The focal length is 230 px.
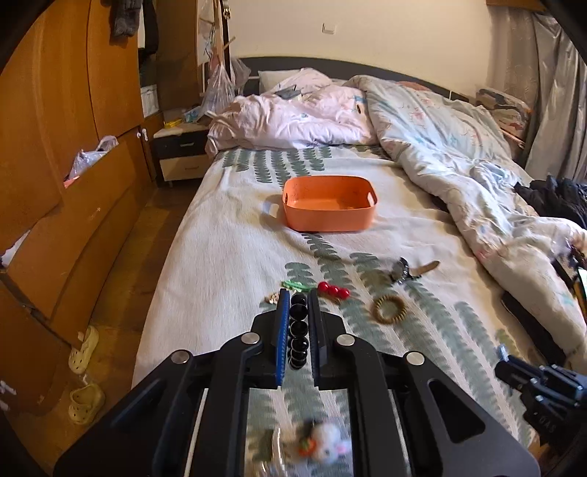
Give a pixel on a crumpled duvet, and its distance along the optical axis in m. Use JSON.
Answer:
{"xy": [440, 147], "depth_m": 0.932}

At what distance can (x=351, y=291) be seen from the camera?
37.2 centimetres

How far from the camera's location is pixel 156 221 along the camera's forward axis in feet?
3.839

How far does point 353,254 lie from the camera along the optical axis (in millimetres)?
412

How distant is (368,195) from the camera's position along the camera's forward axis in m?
0.512

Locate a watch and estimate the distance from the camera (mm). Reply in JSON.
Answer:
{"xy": [413, 271], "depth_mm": 383}

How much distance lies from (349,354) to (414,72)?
2.017 metres

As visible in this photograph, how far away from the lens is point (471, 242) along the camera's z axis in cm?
42.5

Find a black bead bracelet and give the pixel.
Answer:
(298, 330)

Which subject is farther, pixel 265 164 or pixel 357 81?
pixel 357 81

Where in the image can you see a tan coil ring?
[389,308]

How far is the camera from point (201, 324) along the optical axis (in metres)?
0.303

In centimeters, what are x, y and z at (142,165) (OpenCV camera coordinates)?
(-101.6, -48.9, 120.8)

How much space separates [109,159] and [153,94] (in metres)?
0.932

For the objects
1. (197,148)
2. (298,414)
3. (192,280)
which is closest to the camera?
(298,414)

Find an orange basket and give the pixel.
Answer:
(328, 209)

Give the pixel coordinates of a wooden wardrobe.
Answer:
(55,147)

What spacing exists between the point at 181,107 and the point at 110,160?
0.910 metres

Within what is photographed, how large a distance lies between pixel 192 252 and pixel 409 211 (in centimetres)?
53.1

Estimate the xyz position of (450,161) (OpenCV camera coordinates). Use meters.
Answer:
(0.669, -0.333, 0.764)

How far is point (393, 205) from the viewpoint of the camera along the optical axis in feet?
1.851

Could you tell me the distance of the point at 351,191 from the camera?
1.793 feet

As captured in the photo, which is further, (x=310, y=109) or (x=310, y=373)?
(x=310, y=109)
